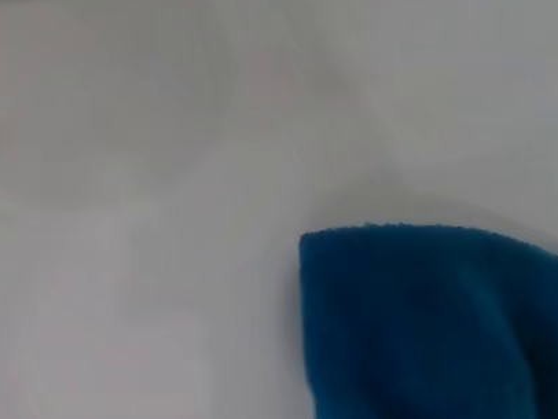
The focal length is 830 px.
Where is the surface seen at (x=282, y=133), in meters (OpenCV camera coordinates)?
(0.001, -0.021, 0.229)

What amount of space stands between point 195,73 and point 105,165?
0.04 m

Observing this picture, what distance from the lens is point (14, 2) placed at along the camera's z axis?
8.37 inches

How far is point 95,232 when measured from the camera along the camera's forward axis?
21.4 cm

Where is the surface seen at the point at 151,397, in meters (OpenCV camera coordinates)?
(-0.032, 0.048, 0.216)

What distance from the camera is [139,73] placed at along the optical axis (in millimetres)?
220

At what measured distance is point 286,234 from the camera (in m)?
0.23

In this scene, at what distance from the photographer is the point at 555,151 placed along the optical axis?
0.25 meters

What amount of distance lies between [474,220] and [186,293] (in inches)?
3.38

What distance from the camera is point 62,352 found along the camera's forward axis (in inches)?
8.30

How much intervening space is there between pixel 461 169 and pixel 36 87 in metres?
0.12

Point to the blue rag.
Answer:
[488, 360]

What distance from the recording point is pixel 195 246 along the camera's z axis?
22.0cm

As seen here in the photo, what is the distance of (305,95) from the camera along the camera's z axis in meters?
0.23

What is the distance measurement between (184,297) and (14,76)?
71 millimetres
